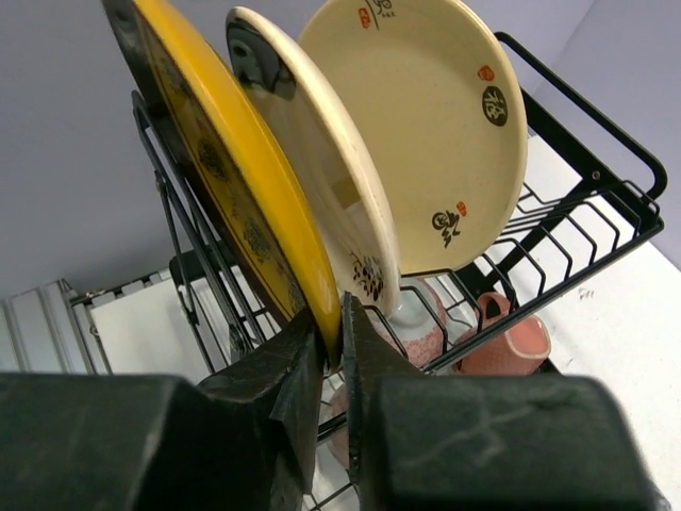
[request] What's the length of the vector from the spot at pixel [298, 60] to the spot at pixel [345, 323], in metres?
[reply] 0.081 m
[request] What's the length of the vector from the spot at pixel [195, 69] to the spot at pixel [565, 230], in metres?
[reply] 0.609 m
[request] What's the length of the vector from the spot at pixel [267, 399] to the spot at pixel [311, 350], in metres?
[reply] 0.038 m
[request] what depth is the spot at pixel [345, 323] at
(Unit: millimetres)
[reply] 114 mm
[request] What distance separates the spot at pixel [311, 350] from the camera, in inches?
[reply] 4.3 in
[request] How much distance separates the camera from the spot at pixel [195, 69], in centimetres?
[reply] 9.6 cm
